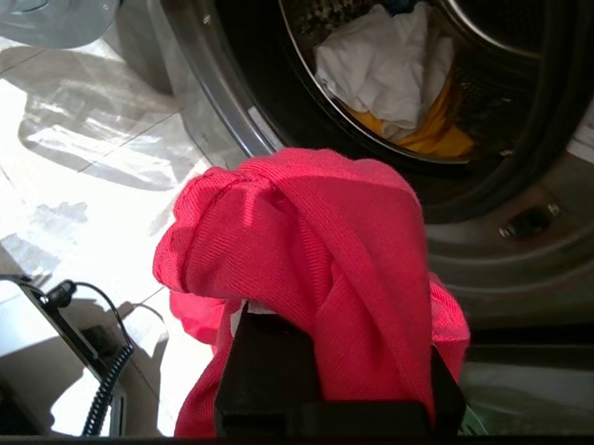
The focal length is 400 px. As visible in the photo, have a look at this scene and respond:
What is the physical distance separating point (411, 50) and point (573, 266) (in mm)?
419

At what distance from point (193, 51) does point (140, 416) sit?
68.3 cm

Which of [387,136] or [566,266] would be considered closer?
[566,266]

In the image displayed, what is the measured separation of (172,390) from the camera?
0.793 meters

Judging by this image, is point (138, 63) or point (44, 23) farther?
point (138, 63)

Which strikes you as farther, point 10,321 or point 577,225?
point 10,321

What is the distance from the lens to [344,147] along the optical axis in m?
0.579

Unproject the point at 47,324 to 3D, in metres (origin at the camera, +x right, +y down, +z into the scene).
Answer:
(-0.368, 0.150, 0.569)

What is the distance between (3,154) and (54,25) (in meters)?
0.488

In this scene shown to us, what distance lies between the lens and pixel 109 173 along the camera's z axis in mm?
914

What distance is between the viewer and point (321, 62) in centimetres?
61.6

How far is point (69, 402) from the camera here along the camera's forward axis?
0.541m

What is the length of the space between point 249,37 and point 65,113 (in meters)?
0.639

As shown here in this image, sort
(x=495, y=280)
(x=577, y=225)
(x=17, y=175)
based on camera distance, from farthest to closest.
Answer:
(x=17, y=175) → (x=495, y=280) → (x=577, y=225)

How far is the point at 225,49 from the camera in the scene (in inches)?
20.94

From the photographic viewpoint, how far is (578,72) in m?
0.250

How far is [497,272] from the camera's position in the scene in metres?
0.388

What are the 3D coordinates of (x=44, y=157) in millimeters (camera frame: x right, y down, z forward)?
(-593, -152, 908)

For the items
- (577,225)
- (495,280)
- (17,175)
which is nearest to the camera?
(577,225)

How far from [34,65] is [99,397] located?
0.867 metres

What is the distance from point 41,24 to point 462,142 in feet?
2.130

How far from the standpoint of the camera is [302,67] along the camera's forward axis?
1.944 ft

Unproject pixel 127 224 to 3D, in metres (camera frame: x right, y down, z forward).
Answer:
(-0.383, 0.003, 0.882)
